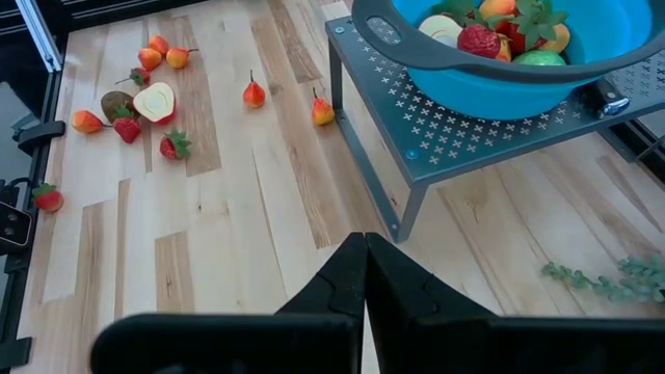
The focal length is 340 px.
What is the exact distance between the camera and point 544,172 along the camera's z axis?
0.41 meters

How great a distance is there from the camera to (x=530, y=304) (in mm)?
329

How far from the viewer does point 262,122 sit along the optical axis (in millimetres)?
475

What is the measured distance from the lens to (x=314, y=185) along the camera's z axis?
0.42m

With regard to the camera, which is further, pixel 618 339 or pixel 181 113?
pixel 181 113

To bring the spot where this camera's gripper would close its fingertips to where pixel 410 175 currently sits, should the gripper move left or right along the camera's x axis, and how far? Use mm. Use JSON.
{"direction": "right", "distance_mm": 48}

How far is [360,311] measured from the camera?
0.06 meters

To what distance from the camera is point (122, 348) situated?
0.04 metres

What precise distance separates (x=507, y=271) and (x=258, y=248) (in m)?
0.27

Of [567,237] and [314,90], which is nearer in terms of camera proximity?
[567,237]

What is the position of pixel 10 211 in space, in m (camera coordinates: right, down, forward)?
(-0.365, 0.026, 0.378)

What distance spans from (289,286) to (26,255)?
309 mm

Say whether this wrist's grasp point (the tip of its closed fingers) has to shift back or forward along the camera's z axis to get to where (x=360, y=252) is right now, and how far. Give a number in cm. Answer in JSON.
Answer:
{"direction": "back", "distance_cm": 2.1}

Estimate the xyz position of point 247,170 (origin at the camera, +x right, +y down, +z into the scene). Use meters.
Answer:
(-0.110, -0.022, 0.432)

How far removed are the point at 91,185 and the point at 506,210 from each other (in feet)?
1.69

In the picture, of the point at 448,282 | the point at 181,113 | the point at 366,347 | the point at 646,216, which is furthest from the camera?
the point at 181,113

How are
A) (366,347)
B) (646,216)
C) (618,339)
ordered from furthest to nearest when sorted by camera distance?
(646,216)
(366,347)
(618,339)

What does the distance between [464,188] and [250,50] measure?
0.41m

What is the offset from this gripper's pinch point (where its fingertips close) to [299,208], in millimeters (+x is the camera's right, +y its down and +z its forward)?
(-50, 5, 291)

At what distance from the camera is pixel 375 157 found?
43.1 centimetres

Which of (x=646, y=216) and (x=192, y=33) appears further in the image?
(x=192, y=33)

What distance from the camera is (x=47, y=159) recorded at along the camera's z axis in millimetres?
464

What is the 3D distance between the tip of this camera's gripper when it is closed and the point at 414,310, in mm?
49

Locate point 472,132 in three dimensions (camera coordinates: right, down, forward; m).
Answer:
(0.112, -0.045, 0.272)

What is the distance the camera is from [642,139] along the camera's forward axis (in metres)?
0.40

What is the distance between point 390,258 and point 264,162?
0.37 metres

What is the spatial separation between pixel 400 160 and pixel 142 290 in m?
0.30
